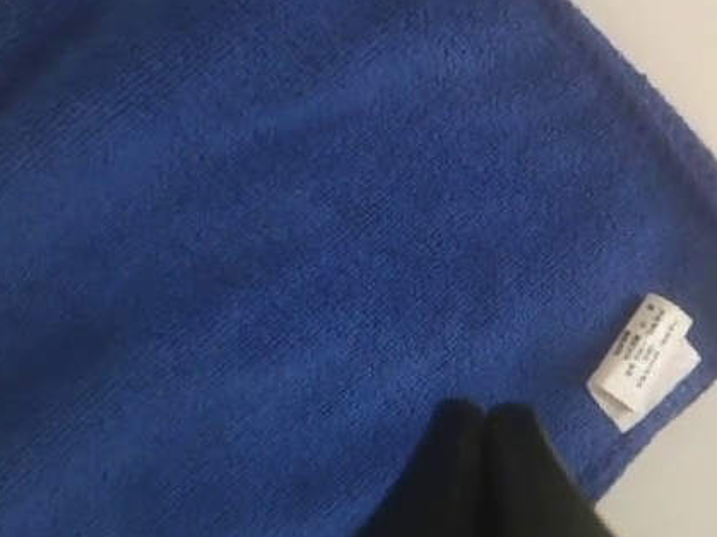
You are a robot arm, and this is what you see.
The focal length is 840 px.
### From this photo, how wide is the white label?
Roughly 1.9 centimetres.

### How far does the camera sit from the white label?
Roughly 19.8 centimetres.

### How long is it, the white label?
Roughly 3.0 centimetres.

